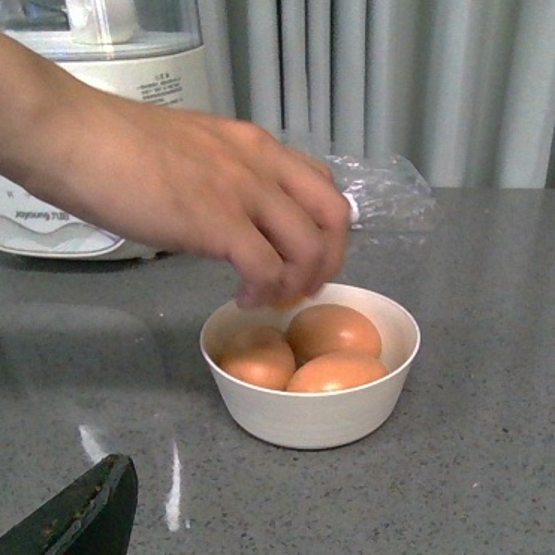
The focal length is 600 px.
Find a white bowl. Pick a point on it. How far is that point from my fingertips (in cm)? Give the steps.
Where the fingertips would meet: at (366, 471), depth ≈ 10.0 cm
White bowl: at (308, 421), depth ≈ 28.9 cm
Forward = object depth − fingertip depth = 28.9 − 10.0 = 18.9 cm
Right of the fingertips ≈ -1.3 cm
Down from the fingertips ≈ 1.8 cm
Distance = √(forward² + right² + down²) = √(18.9² + (-1.3)² + 1.8²) = 19.0 cm
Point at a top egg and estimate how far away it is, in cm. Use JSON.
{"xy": [322, 329], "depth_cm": 34.4}
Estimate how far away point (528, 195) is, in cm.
69.5
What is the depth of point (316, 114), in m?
0.680
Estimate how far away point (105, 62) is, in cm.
42.0
